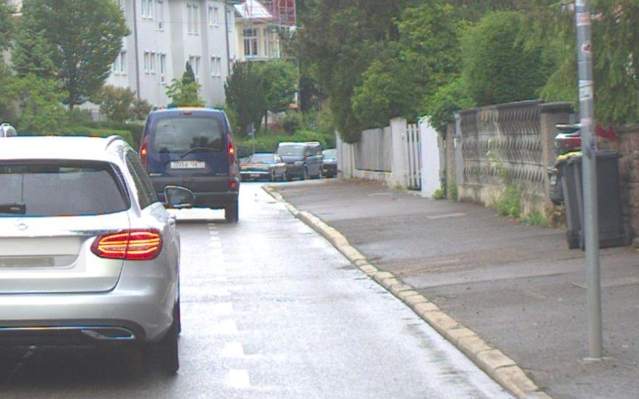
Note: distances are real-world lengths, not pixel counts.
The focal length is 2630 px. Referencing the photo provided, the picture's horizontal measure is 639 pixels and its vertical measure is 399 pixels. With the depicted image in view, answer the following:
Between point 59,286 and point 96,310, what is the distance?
0.81ft

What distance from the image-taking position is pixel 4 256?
47.8 ft

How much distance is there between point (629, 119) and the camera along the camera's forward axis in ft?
84.0

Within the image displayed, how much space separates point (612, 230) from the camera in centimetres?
2498

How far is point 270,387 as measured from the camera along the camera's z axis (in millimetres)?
14772

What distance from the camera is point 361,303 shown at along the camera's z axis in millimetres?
20923

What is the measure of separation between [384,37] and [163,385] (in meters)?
46.3

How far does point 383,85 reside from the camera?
60.0 metres

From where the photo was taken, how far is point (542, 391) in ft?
46.7

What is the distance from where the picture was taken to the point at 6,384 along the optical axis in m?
15.0

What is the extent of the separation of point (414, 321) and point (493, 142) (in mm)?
21011

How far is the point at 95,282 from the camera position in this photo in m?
14.6

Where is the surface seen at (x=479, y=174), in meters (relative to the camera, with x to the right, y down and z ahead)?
(2.61, -0.40, 43.13)

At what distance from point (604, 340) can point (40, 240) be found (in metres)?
3.56

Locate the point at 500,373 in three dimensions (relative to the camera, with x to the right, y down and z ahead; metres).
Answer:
(1.05, 1.01, 15.41)

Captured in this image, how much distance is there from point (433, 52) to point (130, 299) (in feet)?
148

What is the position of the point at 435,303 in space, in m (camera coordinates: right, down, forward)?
(0.90, 0.81, 20.54)
